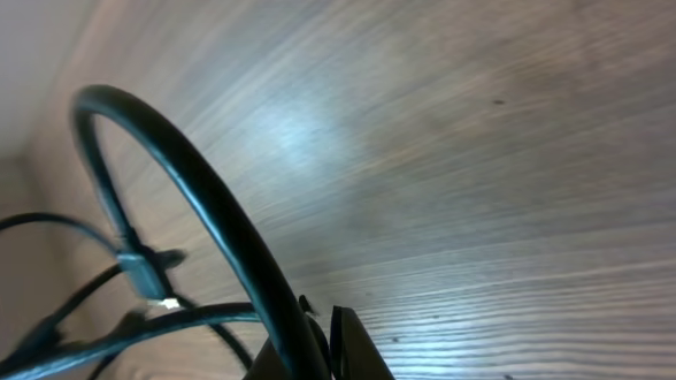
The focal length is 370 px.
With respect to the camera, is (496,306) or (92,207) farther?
(92,207)

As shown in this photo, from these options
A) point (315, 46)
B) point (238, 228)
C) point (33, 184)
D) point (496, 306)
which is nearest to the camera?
point (238, 228)

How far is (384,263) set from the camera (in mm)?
360

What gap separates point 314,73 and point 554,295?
271mm

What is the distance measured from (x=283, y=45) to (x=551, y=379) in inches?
14.59

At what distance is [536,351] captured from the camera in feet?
0.99

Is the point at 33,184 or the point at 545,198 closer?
the point at 545,198

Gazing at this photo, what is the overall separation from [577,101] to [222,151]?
359 mm

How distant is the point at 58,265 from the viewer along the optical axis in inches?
34.71

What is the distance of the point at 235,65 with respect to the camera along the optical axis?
0.40 metres

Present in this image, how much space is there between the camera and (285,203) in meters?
0.41

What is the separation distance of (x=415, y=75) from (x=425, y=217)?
118 mm

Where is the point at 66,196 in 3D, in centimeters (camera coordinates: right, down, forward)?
(-57.9, 1.3, 76.7)

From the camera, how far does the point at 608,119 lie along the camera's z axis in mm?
237

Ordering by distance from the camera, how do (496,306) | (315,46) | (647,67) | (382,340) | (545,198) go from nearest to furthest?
1. (647,67)
2. (545,198)
3. (496,306)
4. (315,46)
5. (382,340)

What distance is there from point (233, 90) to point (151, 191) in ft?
0.85

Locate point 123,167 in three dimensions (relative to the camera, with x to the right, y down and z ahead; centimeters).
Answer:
(-35.2, -3.7, 59.6)

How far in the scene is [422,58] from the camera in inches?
11.42

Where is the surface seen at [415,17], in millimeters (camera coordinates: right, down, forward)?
(59, -131, 285)

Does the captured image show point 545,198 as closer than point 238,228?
No

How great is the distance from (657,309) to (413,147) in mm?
195

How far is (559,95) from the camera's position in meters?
0.25

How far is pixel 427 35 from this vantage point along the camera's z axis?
0.28m
